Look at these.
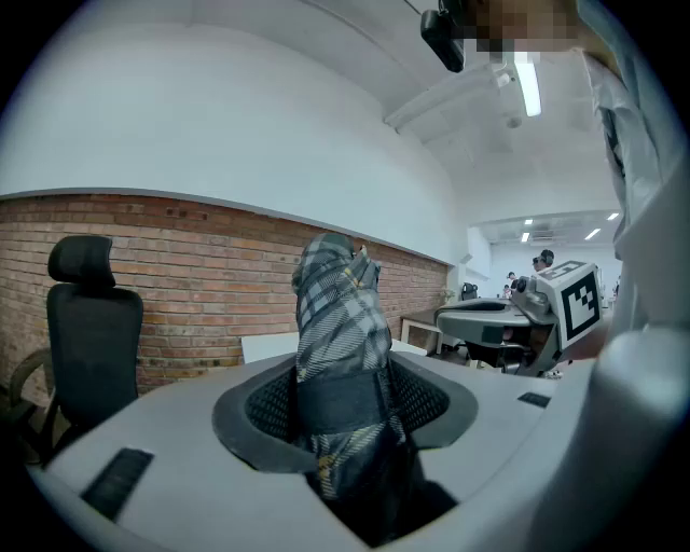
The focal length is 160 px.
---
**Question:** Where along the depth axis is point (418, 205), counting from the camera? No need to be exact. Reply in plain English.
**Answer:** Its depth is about 6 feet.

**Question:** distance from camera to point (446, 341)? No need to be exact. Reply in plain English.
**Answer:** I'd say 8 feet.

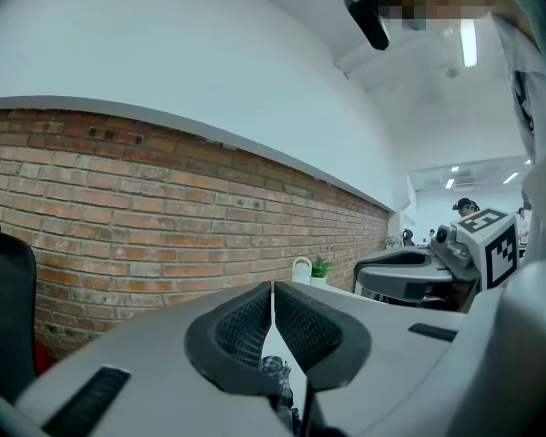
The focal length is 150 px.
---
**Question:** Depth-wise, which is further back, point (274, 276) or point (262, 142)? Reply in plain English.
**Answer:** The more distant is point (274, 276).

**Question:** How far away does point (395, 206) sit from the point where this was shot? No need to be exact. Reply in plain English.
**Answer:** The depth is 7 feet.

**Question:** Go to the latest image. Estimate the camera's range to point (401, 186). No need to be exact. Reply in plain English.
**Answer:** It's roughly 7 feet from the lens.

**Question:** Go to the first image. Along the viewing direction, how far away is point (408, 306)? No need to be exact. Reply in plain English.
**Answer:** Estimated at 6 feet.

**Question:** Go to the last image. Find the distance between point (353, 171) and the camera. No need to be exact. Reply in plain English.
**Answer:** It's 4 feet away.

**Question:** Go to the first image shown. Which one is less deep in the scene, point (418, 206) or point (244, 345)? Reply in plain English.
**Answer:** Looks like point (244, 345).

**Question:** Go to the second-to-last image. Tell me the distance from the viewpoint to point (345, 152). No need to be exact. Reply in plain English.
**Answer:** I'd estimate 4 feet.

